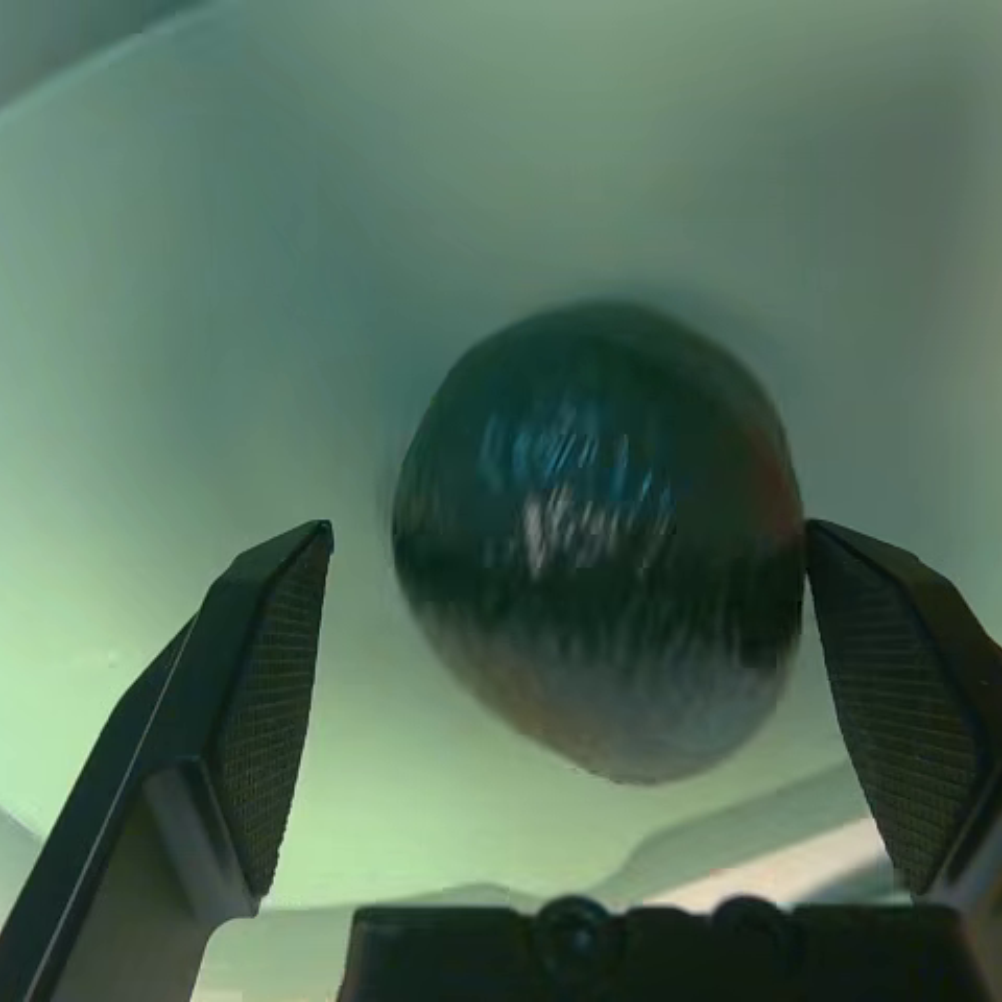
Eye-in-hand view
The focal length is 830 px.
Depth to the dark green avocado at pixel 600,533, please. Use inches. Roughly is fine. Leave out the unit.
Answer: 4
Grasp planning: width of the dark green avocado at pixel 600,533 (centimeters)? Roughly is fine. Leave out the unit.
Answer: 6
